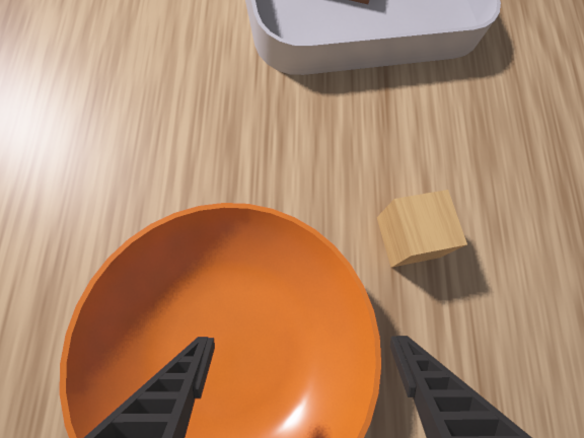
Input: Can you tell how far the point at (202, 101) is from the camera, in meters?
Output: Somewhere near 0.278 m.
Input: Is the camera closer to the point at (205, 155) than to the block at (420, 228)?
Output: No.
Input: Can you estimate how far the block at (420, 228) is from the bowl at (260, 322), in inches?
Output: About 4.4 in apart.
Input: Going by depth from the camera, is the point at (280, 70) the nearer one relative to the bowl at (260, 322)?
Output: No.
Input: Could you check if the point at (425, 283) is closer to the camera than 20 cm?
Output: No.
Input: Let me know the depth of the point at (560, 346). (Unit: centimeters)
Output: That's 24.1 cm.
